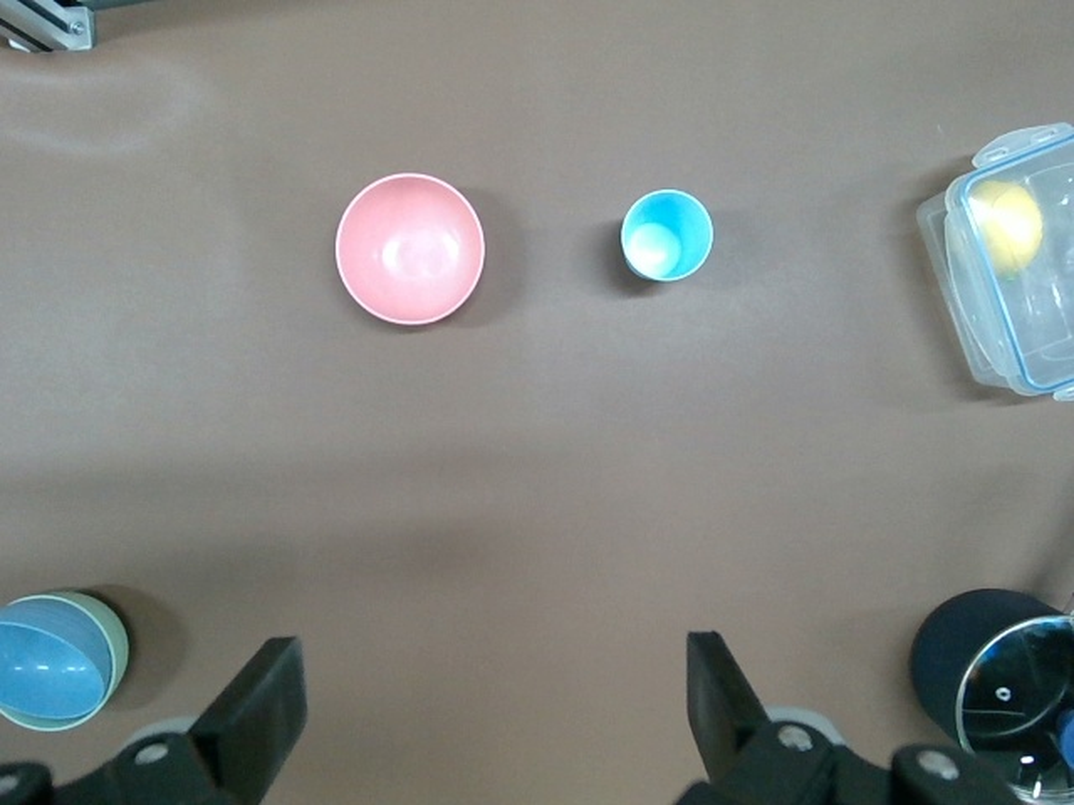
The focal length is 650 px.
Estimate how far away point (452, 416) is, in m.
0.648
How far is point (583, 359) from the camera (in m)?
0.640
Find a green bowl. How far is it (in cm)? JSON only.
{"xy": [111, 639], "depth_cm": 63.1}
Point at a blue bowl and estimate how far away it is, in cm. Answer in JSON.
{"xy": [44, 668], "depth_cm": 61.1}
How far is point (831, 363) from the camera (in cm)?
63.1
